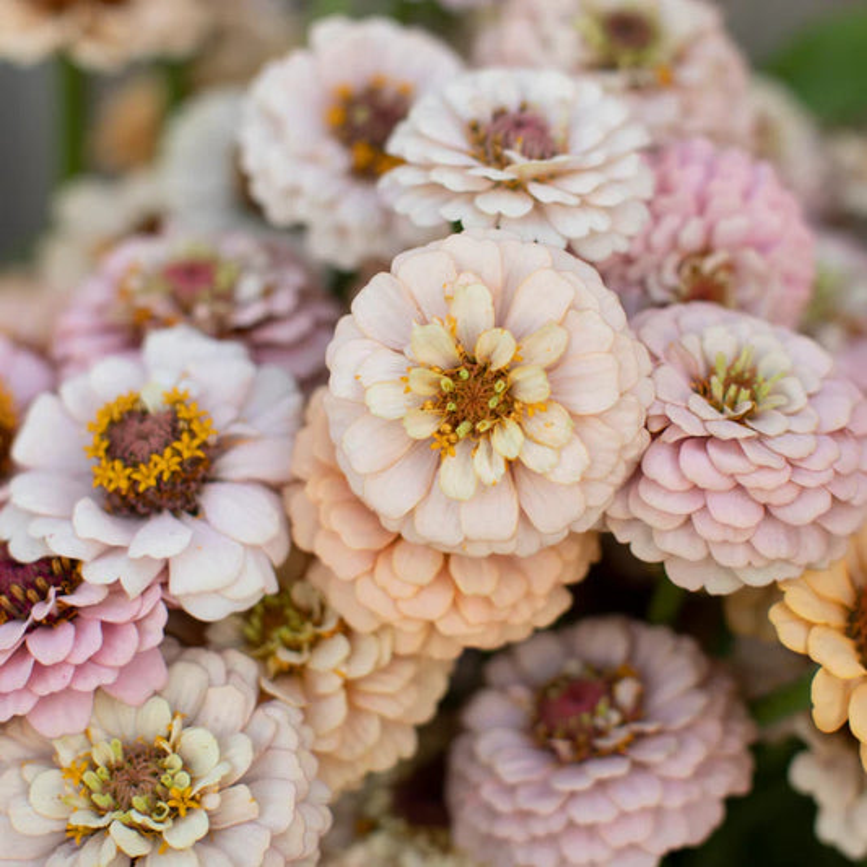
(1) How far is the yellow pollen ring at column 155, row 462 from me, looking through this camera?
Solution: 0.260 metres
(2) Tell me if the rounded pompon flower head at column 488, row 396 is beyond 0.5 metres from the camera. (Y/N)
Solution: N
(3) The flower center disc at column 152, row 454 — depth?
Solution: 0.260 metres
